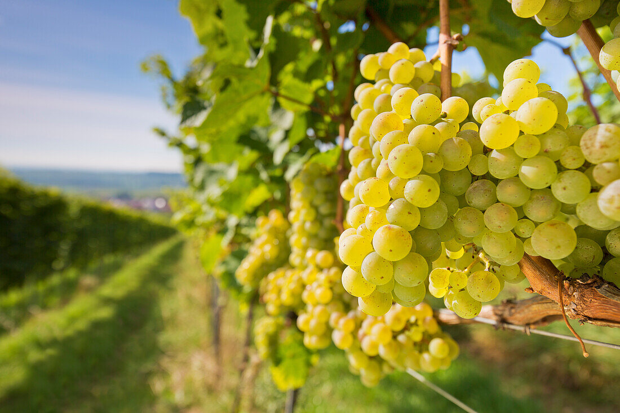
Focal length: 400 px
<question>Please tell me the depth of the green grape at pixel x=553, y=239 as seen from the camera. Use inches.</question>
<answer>That's 5.6 in.</answer>
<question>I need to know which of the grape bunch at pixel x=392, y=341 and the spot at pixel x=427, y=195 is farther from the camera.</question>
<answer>The grape bunch at pixel x=392, y=341 sits farther back.</answer>
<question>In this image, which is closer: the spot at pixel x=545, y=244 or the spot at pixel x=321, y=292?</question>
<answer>The spot at pixel x=545, y=244.</answer>
